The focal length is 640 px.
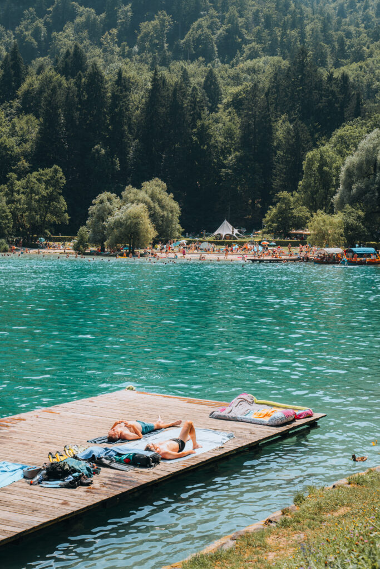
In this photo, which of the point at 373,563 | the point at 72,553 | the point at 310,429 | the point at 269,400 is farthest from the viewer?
the point at 269,400

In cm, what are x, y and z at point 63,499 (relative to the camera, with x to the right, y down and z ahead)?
(-192, 327, 969)

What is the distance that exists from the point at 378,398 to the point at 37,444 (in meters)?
9.72

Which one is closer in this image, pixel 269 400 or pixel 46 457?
pixel 46 457

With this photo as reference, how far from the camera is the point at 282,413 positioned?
1407cm

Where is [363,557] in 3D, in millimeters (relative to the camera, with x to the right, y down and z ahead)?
(1652, 2605, 6090)

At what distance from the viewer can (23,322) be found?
32.8 metres

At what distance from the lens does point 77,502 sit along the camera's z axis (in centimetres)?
955

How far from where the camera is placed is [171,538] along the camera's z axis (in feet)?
31.0

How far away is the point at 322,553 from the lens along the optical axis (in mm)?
6566

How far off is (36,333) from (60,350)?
14.8 feet

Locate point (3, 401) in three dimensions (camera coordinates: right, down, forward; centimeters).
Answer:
(-520, 327, 1781)

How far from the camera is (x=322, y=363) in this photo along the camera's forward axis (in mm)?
22453

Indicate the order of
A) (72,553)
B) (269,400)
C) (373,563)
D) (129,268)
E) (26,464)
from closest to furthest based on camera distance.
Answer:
1. (373,563)
2. (72,553)
3. (26,464)
4. (269,400)
5. (129,268)

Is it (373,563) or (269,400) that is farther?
(269,400)

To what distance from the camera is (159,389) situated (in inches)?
746

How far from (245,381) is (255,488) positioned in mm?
8678

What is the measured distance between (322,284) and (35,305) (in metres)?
25.4

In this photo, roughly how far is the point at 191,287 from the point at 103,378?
31.4 m

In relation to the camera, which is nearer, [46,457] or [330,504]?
[330,504]

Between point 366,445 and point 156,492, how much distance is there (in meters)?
5.00

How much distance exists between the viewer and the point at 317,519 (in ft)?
29.6

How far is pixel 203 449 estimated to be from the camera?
12016 mm
